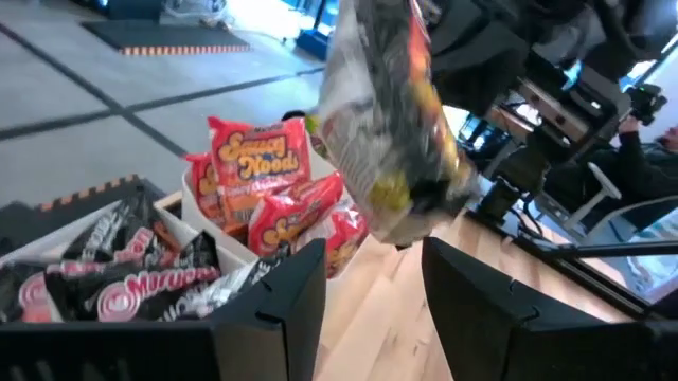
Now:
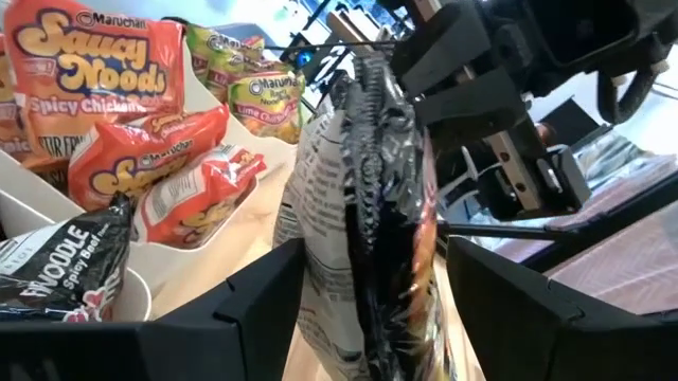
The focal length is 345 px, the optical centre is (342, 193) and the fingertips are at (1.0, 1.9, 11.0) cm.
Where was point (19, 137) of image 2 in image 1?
[219, 214]
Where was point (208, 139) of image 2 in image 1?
[331, 197]
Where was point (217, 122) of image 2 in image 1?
[336, 183]
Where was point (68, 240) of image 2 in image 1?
[260, 271]
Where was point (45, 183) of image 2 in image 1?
[236, 242]
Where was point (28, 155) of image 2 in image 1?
[225, 224]
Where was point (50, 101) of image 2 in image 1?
[236, 187]
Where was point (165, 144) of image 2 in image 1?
[304, 204]
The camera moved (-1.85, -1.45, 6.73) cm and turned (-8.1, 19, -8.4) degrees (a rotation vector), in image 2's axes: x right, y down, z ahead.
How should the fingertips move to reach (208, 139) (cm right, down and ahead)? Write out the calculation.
In image 1: (331, 197)
Lens distortion: small
Corrected for the turn = (331, 197) rotated by (8.1, -19, 8.4) degrees = (214, 136)
Parallax in x = 214 - 208 = 6 px, too small to triangulate
Estimated depth ≈ 29.7 cm
Right of the camera ≈ -11.6 cm
Down from the camera ≈ -4.8 cm
From the fingertips = (right, down, depth) - fingertips = (-11.6, -4.8, 29.7) - (1.0, 1.9, 11.0) = (-12.6, -6.7, 18.7) cm
Would closing now pinch that exact spot? no
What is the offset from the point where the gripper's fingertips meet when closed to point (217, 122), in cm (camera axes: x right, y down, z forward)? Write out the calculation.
In image 1: (336, 183)
Lens distortion: small
Corrected for the turn = (336, 183) rotated by (8.1, -19, 8.4) degrees = (221, 121)
Parallax in x = 221 - 217 = 4 px, too small to triangulate
Estimated depth ≈ 30.9 cm
Right of the camera ≈ -11.3 cm
Down from the camera ≈ -6.5 cm
From the fingertips = (right, down, depth) - fingertips = (-11.3, -6.5, 30.9) - (1.0, 1.9, 11.0) = (-12.3, -8.4, 19.9) cm
Would closing now pinch that exact spot? no
